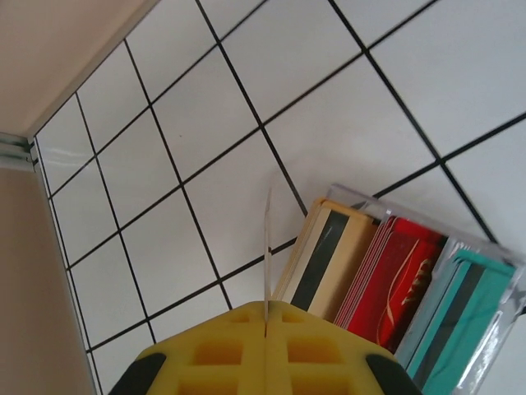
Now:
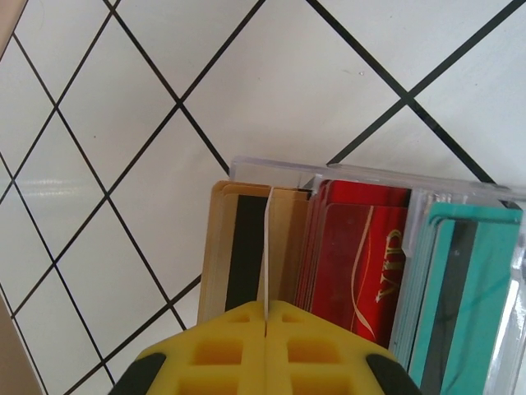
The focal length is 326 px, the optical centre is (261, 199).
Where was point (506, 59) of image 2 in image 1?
[514, 150]
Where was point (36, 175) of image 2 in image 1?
[119, 156]
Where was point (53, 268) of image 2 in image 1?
[117, 235]
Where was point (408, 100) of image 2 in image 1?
[441, 163]
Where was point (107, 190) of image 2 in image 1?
[182, 180]
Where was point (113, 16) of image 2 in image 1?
[217, 47]
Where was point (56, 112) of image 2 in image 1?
[149, 109]
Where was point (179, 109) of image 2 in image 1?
[260, 131]
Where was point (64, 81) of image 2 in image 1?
[162, 86]
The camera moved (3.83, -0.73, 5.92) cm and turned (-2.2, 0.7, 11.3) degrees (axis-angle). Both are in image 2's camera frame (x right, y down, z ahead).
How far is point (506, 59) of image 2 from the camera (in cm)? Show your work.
In image 1: (514, 150)
Lens distortion: small
Without the rotation = (514, 150) rotated by (2.2, -0.7, -11.3) degrees = (494, 89)
Shift in y = 89 - 59 = 30 px
Pixels from centre = 89 - 199 = -110 px
Depth = (focal length * move down - pixels from centre * move ahead) / shift = (326 * (-0.73) - (-110) * 5.92) / 30 = (-237.98 - (-651.2)) / 30 = 413.22 / 30 = 13.8 cm
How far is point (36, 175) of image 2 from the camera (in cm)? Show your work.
In image 1: (119, 156)
Lens distortion: small
Without the rotation = (119, 156) rotated by (2.2, -0.7, -11.3) degrees = (107, 172)
Shift in x = 107 - 36 = 71 px
Pixels from centre = 107 - 261 = -154 px
Depth = (focal length * move right - pixels from centre * move ahead) / shift = (326 * 3.83 - (-154) * 5.92) / 71 = (1248.58 - (-911.68)) / 71 = 2160.26 / 71 = 30.4 cm
